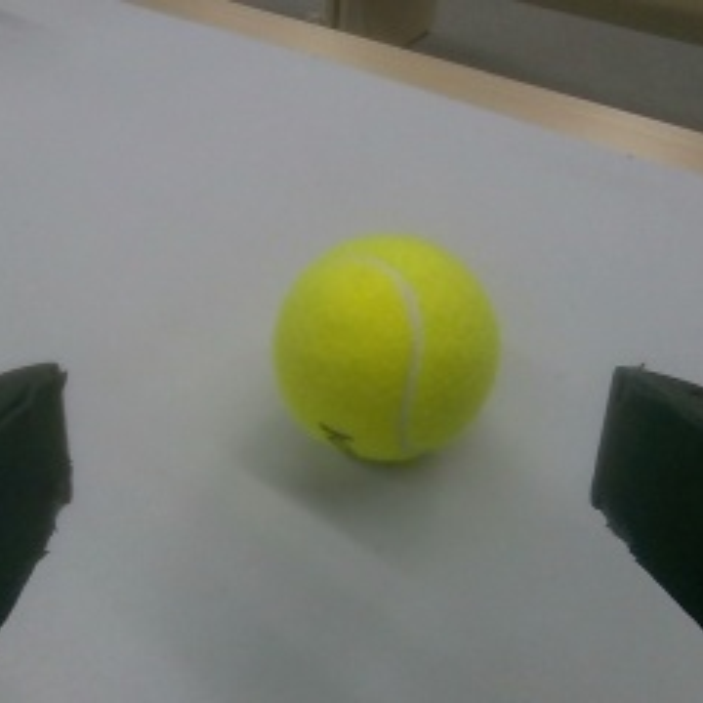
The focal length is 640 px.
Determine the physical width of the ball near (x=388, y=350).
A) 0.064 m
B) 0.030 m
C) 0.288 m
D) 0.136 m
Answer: A)
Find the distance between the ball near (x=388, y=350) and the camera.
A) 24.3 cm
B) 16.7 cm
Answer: B)
